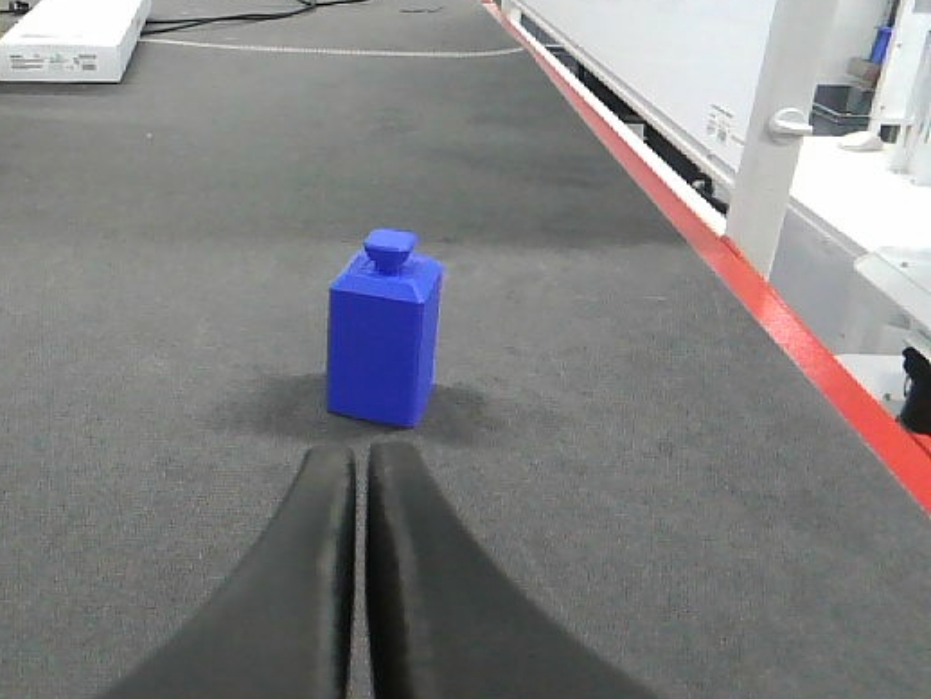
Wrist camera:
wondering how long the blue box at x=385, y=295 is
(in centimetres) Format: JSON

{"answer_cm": 9}

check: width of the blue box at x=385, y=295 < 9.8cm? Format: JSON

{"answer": true}

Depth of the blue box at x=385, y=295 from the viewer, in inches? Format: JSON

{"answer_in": 16}

